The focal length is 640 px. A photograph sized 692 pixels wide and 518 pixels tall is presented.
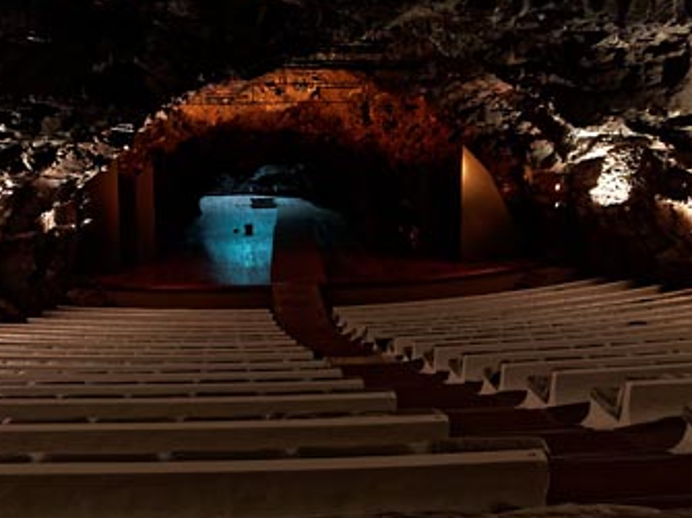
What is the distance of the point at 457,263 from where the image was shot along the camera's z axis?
15.2 m

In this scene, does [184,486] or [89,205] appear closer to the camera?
[184,486]

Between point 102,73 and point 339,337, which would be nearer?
point 102,73

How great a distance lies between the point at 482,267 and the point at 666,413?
37.6 ft

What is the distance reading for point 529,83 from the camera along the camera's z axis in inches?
377

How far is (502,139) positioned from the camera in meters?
12.4

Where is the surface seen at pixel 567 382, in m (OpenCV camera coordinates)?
(1.26, 0.72, 3.92)

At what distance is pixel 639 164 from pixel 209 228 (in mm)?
13749

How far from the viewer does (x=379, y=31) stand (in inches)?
323

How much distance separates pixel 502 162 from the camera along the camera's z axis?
13545mm

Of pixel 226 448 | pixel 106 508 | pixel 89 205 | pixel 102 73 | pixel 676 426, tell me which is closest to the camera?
pixel 106 508

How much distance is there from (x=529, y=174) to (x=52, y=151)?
8892mm

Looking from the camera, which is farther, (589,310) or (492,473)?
(589,310)

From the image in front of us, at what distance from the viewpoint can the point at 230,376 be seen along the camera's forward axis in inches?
186

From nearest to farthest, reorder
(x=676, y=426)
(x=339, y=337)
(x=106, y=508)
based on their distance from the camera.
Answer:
(x=106, y=508)
(x=676, y=426)
(x=339, y=337)

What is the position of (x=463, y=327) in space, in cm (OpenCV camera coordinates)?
(140, 83, 810)

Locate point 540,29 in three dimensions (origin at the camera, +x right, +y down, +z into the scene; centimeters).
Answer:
(241, -291, 834)

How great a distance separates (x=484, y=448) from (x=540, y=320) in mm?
6148

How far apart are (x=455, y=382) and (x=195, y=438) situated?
2906 millimetres

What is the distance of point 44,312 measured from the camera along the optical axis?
10.1 meters

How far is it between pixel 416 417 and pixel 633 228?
990cm

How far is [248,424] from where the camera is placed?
2.71 metres

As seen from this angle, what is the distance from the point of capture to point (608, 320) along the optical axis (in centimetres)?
770
